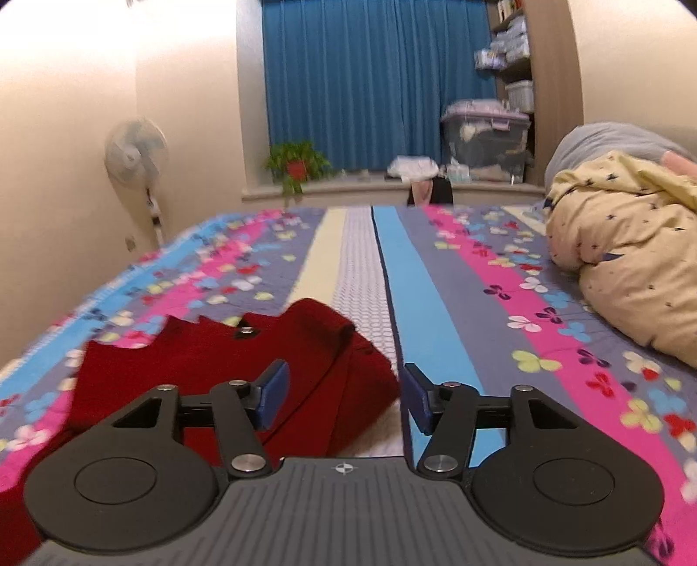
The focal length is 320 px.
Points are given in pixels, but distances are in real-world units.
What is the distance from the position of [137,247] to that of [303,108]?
162.5 cm

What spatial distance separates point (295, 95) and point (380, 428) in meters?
2.584

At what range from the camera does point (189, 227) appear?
2003 mm

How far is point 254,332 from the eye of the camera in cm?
42.6

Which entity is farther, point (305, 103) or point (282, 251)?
point (305, 103)

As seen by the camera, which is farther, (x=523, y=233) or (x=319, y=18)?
(x=319, y=18)

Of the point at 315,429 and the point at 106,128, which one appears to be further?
the point at 106,128

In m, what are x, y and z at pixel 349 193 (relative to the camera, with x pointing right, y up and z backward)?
(0.030, 0.601, -1.938)

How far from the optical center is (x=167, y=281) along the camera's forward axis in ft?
2.601

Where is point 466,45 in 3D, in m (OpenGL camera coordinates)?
(0.984, 1.991, -1.949)

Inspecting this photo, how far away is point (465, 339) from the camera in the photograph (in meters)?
0.497

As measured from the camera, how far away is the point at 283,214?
1.439 metres

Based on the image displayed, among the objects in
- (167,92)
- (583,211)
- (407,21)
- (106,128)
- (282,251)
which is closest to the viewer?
(583,211)

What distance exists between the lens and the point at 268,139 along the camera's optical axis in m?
2.361

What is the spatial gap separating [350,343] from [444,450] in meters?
0.285

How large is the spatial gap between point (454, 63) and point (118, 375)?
2839 mm

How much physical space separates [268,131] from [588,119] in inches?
95.30

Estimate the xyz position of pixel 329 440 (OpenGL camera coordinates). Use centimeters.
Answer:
(-1.4, -13.9, -28.3)

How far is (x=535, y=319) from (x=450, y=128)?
1977 millimetres

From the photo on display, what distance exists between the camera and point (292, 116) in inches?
90.91

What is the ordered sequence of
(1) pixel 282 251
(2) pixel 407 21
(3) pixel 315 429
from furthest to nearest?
(2) pixel 407 21 → (1) pixel 282 251 → (3) pixel 315 429

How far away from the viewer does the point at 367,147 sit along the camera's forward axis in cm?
237.6

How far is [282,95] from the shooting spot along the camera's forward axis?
7.341 feet
